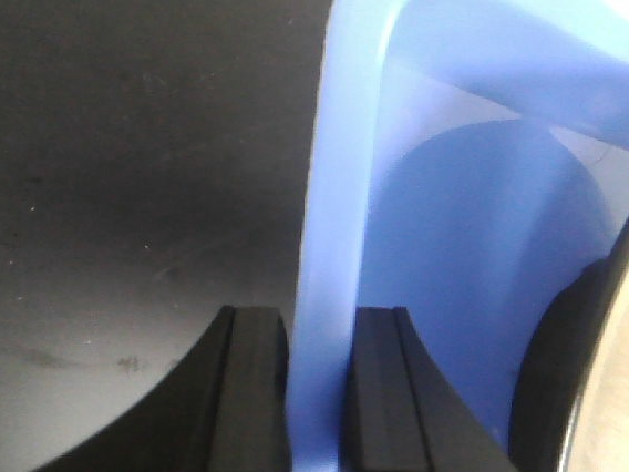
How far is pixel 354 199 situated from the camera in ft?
0.30

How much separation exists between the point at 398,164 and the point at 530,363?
7.4 cm

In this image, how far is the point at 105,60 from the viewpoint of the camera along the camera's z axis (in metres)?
0.30

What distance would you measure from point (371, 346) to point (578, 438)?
8.7cm

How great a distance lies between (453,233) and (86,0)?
22.8cm

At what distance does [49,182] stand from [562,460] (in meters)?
0.28

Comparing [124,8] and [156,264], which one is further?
[156,264]

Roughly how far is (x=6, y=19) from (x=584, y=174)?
278 millimetres

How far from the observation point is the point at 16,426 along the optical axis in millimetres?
276

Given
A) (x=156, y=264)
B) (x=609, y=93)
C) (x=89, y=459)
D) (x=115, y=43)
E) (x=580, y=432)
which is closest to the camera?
(x=89, y=459)

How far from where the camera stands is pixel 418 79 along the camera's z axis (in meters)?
0.19

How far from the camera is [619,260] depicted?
102 millimetres

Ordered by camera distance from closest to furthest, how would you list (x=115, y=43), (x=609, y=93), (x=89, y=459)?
(x=89, y=459)
(x=609, y=93)
(x=115, y=43)

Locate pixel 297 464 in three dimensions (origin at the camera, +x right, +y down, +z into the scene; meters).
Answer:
(-0.003, 0.039, 0.095)

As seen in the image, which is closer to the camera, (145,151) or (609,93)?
(609,93)

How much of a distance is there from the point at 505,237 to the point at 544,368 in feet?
0.15

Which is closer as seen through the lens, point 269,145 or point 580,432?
point 580,432

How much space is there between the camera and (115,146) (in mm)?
300

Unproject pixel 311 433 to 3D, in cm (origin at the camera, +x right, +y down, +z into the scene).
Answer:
(0.0, 3.3, 9.5)

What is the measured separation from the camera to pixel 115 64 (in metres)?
0.30

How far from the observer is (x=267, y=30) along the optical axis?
0.34 metres

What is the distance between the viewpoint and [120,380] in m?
0.32

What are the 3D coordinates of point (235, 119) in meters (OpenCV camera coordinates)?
(-0.050, -0.073, 0.341)
